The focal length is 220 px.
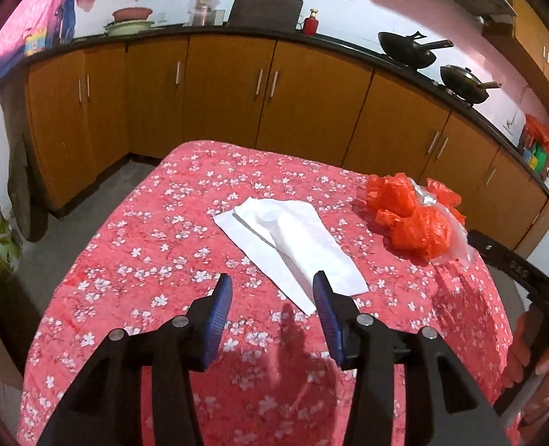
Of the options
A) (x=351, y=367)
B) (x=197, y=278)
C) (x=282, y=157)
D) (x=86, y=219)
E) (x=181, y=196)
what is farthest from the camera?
(x=86, y=219)

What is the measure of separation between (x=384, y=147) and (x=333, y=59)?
0.416 meters

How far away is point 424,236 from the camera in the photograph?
0.202 metres

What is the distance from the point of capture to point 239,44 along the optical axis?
65.0cm

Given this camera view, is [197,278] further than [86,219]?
No

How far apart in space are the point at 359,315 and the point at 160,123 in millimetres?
1155

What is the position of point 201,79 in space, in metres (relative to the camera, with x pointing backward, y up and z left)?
(-0.763, 0.601, 0.305)

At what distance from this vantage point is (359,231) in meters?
0.248

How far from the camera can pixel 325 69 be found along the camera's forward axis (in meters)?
0.671

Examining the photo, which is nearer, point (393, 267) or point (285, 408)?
point (285, 408)

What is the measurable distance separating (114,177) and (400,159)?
1.441m

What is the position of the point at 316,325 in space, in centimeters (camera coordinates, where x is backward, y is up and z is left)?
(-15.5, -7.7, -3.1)

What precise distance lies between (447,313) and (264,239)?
0.221 metres

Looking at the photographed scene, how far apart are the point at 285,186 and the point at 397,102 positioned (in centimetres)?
74.6

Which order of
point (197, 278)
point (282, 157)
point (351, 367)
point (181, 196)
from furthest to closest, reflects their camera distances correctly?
point (282, 157), point (181, 196), point (197, 278), point (351, 367)

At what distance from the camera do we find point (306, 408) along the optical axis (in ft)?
0.348

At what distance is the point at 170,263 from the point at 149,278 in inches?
0.90

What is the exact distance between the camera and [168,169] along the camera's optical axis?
26.3cm

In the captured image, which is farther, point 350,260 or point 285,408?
point 350,260

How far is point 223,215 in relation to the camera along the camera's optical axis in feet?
0.728

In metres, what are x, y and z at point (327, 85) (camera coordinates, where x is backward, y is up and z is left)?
(-0.711, 0.516, -0.199)

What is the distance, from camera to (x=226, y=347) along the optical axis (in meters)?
0.130

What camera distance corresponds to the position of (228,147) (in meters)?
0.332
